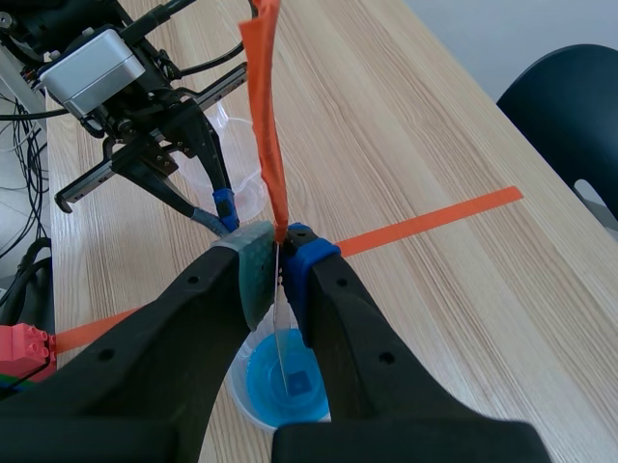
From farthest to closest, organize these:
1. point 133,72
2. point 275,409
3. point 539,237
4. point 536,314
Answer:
point 539,237 > point 536,314 > point 275,409 > point 133,72

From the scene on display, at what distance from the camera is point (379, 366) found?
0.064m

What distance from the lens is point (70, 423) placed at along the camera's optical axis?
0.046 metres

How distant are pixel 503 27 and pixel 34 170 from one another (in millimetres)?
1476

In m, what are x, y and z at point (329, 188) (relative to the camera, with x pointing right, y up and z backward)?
(0.018, 0.050, -0.464)

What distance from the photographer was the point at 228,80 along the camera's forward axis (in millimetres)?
267

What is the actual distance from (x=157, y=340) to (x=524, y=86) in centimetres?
64.3

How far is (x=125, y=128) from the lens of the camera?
235 mm

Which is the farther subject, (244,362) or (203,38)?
(203,38)

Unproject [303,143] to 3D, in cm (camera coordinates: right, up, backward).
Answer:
(-1.5, 11.5, -50.3)

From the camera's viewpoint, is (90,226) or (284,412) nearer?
(284,412)

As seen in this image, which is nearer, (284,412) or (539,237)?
(284,412)

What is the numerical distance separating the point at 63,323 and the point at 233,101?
0.353 metres

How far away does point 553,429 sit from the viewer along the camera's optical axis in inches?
13.00

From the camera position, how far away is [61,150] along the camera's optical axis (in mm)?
490

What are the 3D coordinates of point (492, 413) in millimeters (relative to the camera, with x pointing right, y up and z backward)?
(161, -166, -337)

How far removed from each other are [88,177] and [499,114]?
0.513 metres

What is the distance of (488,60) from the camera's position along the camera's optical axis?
98.3 cm

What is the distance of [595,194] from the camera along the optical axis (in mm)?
554

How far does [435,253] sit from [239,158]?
268 millimetres

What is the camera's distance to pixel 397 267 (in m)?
0.409

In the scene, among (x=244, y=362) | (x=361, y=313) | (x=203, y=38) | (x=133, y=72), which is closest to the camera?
(x=361, y=313)

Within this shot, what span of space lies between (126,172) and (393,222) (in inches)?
11.48
